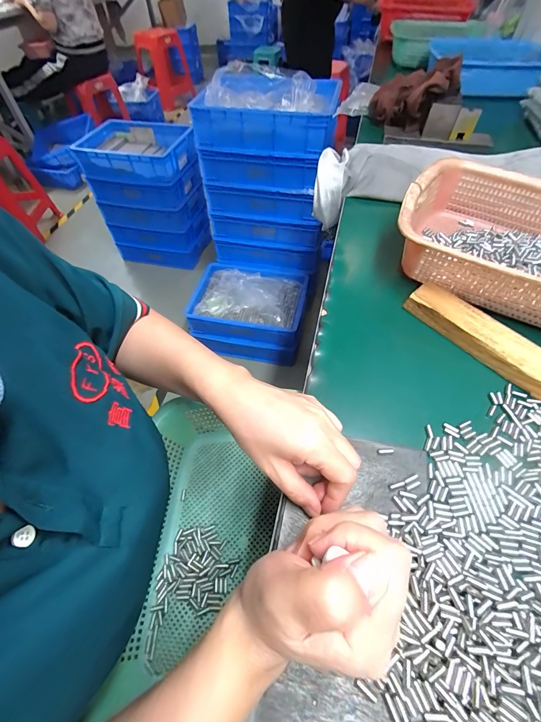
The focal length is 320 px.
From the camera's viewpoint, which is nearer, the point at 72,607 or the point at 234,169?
the point at 72,607

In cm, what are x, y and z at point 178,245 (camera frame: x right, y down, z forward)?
(-42.2, -52.7, 148.2)

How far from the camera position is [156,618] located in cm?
32.9

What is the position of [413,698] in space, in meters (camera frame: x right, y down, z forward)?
(0.086, 0.203, 0.195)

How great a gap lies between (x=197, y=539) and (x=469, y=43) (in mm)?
1284

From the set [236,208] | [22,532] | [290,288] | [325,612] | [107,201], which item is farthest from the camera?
[107,201]

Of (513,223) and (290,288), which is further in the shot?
(290,288)

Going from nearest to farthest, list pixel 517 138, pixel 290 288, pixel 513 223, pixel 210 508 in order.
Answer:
1. pixel 210 508
2. pixel 513 223
3. pixel 517 138
4. pixel 290 288

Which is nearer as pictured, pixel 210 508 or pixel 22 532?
pixel 22 532

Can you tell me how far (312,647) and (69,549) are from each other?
0.14m

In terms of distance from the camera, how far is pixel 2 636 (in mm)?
150

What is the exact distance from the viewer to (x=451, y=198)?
0.47 m

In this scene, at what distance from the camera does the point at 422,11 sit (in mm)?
1038

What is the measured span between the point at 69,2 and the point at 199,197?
4.409 ft

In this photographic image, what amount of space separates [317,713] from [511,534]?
185mm

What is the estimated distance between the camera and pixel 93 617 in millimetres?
183

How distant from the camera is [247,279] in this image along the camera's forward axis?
1224mm

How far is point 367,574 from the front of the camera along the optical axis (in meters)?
0.13

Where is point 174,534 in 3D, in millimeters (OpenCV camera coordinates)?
(-112, 201, 376)

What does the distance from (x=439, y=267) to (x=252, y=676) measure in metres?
0.39

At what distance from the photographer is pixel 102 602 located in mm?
189

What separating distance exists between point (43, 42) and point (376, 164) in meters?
2.39

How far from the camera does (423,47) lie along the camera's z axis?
86.8cm
